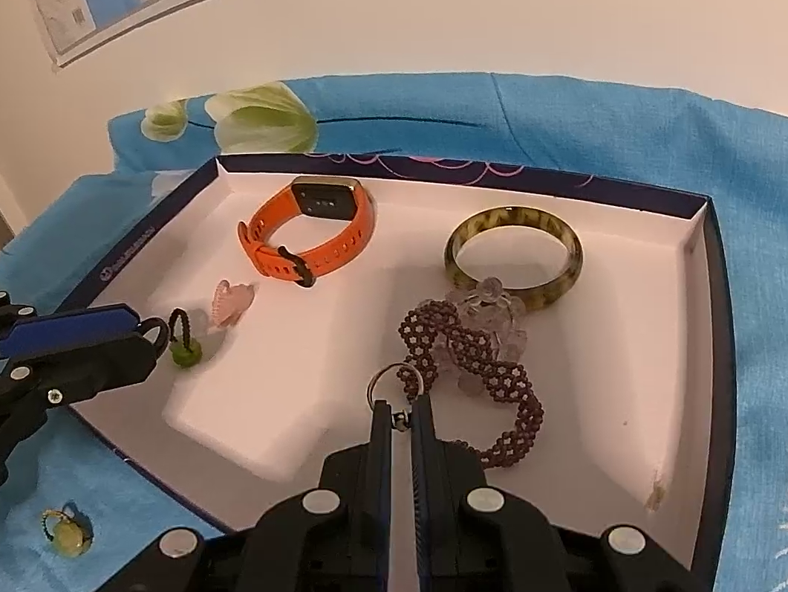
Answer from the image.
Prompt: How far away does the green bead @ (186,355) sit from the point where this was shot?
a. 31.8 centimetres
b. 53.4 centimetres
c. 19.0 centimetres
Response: c. 19.0 centimetres

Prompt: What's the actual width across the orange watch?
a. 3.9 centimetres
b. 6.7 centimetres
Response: b. 6.7 centimetres

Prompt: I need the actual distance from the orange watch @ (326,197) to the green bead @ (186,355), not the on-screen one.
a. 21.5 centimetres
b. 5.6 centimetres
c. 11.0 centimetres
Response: c. 11.0 centimetres

